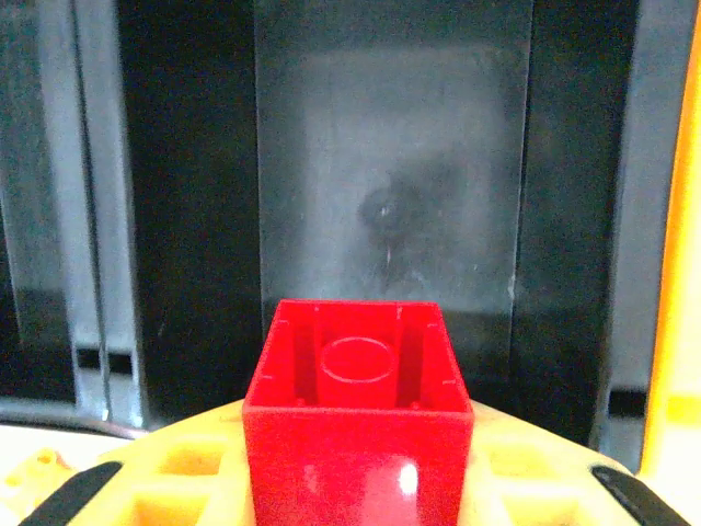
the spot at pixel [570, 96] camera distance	0.11 m.
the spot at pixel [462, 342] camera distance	0.16 m.
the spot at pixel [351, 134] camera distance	0.16 m.
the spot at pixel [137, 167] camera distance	0.10 m.
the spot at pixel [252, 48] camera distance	0.16 m.
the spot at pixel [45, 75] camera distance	0.09 m.
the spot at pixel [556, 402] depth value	0.11 m.
